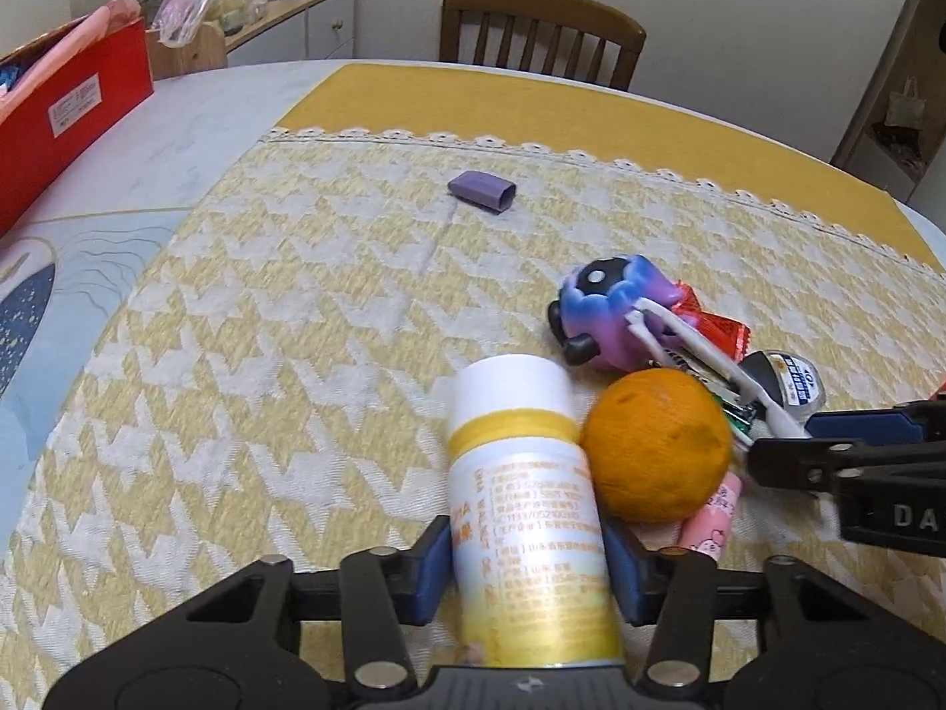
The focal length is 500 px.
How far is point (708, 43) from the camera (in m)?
0.879
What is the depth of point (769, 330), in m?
0.264
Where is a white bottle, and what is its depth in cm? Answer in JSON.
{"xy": [527, 546], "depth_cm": 12.1}
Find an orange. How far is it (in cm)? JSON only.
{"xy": [657, 440], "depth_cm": 14.9}
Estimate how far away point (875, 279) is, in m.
0.334
